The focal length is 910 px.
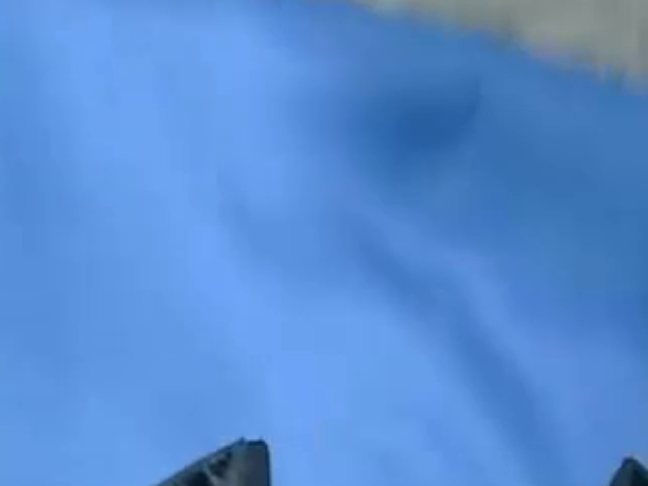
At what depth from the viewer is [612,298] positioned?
183mm

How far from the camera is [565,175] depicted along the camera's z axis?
182 mm

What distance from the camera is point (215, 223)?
192 mm

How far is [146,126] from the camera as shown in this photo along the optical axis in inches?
7.58

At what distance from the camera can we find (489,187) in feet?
0.604

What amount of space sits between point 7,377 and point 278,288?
65 mm

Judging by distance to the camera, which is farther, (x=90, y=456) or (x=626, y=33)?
(x=90, y=456)

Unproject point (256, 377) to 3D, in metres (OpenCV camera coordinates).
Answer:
(-0.015, 0.029, 0.194)

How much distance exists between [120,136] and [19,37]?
2.9 centimetres

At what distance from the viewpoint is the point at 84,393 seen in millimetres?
200

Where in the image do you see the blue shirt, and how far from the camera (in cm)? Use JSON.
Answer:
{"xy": [314, 304], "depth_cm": 19.1}

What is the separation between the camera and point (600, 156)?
181mm

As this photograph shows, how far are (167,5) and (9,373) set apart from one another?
0.284 ft

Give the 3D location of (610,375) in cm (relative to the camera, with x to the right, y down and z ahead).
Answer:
(5.8, 2.7, 18.4)

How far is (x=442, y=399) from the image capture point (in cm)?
18.9
